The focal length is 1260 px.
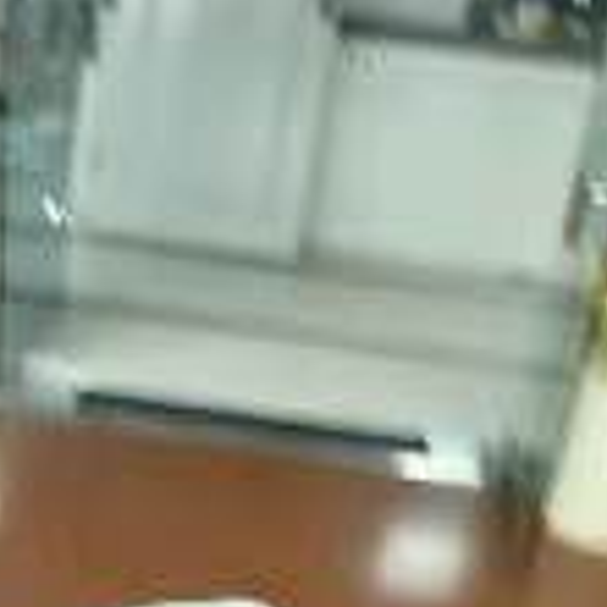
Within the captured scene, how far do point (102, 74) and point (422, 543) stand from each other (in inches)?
26.03

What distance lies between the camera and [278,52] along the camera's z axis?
1.496 m

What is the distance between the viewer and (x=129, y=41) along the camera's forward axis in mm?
1502

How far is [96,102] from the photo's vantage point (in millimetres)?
1529

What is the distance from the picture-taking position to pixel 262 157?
1541mm

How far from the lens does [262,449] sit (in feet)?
4.917

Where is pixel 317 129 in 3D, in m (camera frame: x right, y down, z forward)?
(0.015, -0.202, 1.523)

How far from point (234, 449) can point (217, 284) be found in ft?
0.743

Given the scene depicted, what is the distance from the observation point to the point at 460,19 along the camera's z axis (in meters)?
1.468

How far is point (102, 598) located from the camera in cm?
117.7

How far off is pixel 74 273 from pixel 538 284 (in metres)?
0.575

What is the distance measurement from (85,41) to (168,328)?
37.1 centimetres

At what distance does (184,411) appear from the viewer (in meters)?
1.560

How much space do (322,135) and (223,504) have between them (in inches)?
17.99

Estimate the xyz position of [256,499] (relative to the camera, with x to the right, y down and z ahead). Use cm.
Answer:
(-5.1, 21.7, 138.9)

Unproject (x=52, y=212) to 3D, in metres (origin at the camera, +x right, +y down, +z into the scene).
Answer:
(-0.312, -0.113, 1.577)

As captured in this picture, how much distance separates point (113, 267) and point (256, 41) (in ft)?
1.082

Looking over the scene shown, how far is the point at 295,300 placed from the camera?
5.244 ft
